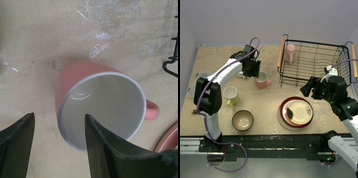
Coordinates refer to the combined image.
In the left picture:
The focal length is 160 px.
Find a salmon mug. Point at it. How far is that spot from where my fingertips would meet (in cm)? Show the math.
Where the fingertips would meet: at (59, 116), depth ≈ 14.8 cm
Salmon mug: at (101, 107), depth ≈ 21.2 cm
Forward = object depth - fingertip depth = 21.2 - 14.8 = 6.4 cm
Right of the fingertips ≈ 5.3 cm
Down from the fingertips ≈ -0.1 cm
Distance = sqrt(forward^2 + right^2 + down^2) = sqrt(6.4^2 + 5.3^2 + (-0.1)^2) = 8.3 cm
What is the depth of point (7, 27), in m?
0.20
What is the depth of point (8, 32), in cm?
20.0
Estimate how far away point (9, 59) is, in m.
0.21
